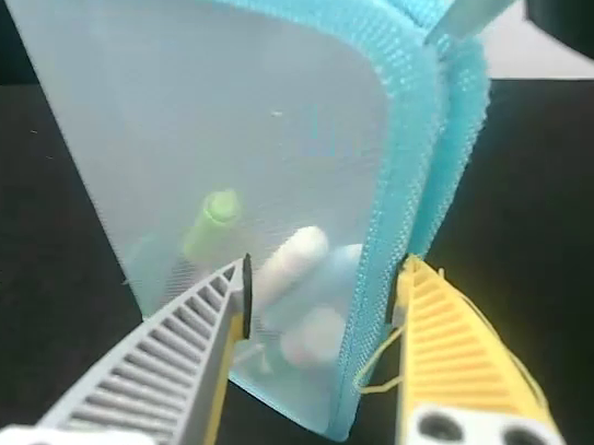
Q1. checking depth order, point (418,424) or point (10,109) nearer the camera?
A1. point (418,424)

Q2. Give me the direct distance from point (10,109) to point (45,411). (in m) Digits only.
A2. 0.400

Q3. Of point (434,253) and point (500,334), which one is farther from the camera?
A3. point (434,253)

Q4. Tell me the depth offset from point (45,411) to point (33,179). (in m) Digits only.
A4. 0.139

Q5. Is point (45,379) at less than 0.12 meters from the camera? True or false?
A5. false

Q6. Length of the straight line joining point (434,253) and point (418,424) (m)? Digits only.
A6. 0.303

